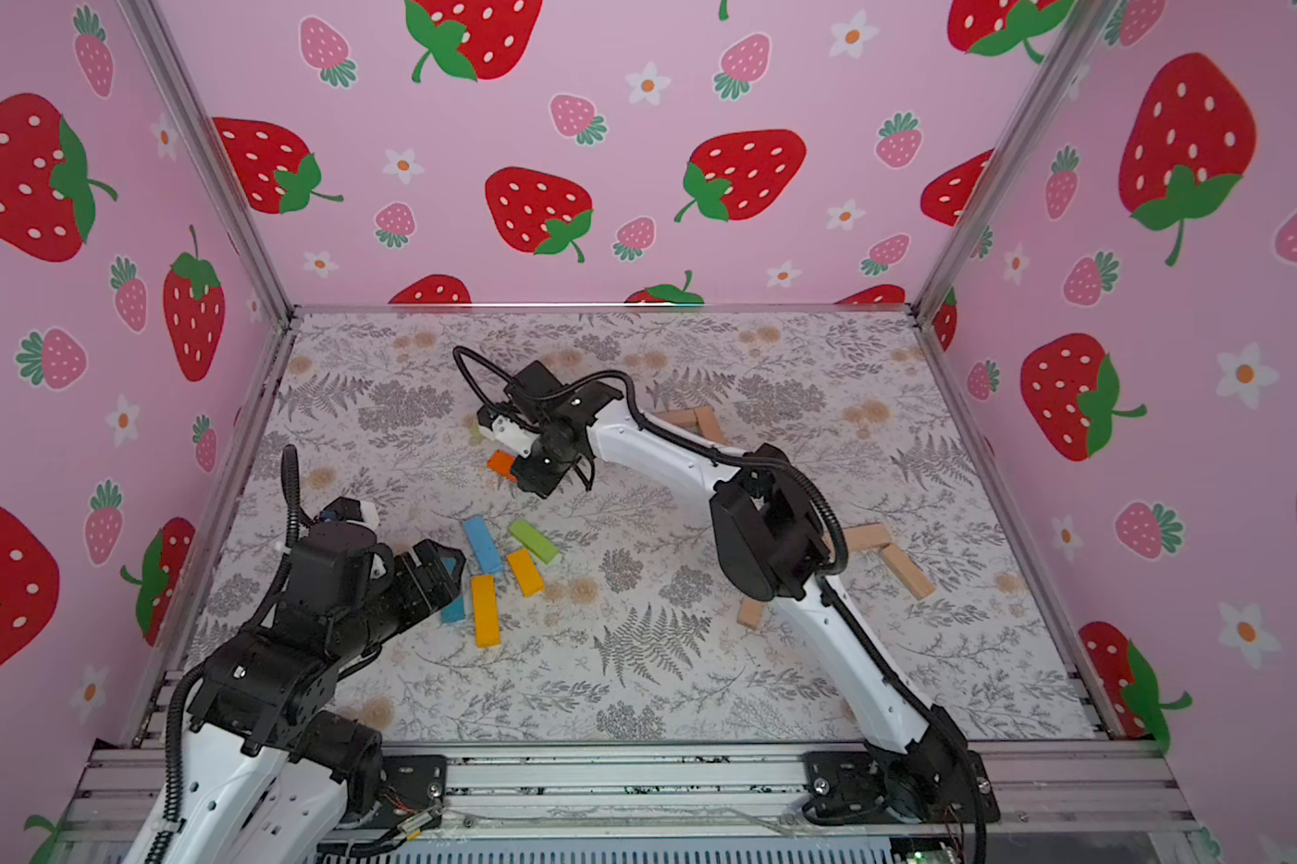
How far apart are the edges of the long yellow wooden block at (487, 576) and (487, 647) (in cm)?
8.7
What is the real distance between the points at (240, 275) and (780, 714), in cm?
106.0
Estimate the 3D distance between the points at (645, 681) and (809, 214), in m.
0.767
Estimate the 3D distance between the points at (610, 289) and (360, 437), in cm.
50.7
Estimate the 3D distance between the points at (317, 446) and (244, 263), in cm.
35.5
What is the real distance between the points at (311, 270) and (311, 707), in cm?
84.9
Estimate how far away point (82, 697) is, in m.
0.765
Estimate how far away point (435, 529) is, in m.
0.960
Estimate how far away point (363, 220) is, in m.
1.120
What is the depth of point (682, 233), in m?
1.152
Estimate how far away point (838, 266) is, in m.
1.208
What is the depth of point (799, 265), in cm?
120.6
